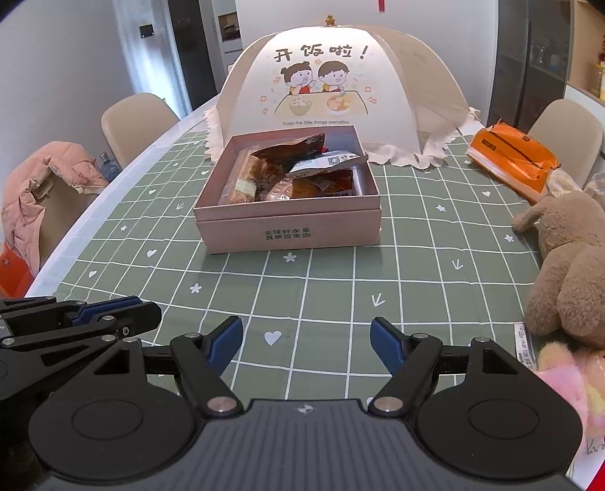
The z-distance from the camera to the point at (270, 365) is 0.23 m.
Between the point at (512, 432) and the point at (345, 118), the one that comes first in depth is the point at (512, 432).
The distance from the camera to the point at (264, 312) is 0.27 m.
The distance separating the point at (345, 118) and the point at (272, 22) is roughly 1.67 m.
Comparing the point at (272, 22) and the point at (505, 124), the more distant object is the point at (272, 22).
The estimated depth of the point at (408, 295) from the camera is 0.26 m.
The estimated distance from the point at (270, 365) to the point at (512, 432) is 0.21 m.
